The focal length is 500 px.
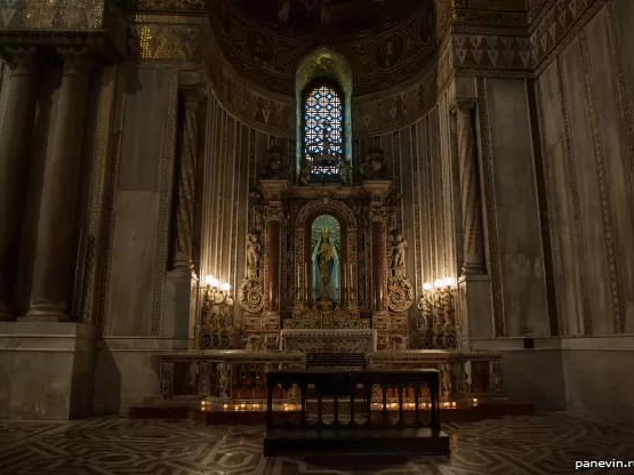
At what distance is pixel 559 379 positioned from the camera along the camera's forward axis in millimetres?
9201

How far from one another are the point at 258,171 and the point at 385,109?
158 inches

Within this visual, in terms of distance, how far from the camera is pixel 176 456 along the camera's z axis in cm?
520

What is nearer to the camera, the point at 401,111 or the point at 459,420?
the point at 459,420

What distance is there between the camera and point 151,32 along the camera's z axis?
10.2 metres

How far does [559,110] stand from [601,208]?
2.40m

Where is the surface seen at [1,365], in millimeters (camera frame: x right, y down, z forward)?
(-5135, 2093, 8018)

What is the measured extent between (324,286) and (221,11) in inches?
293

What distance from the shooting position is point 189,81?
1003 cm

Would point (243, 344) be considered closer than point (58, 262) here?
No

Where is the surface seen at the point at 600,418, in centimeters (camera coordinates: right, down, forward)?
(451, 289, 799)

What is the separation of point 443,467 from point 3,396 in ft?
22.9

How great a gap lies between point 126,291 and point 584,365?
822cm

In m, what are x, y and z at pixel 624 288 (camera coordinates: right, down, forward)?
(4.66, 0.77, 7.61)

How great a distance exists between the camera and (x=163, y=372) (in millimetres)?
8135

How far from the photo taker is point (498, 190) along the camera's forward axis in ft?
33.1

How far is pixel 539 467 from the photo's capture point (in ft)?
15.6

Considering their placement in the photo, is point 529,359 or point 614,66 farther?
point 529,359

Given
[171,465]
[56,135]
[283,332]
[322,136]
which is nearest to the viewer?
[171,465]

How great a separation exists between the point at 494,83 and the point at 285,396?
7.62 meters

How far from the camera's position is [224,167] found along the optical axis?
41.6 feet

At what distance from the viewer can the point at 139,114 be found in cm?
982

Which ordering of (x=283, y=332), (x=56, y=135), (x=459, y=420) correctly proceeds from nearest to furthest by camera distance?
1. (x=459, y=420)
2. (x=56, y=135)
3. (x=283, y=332)
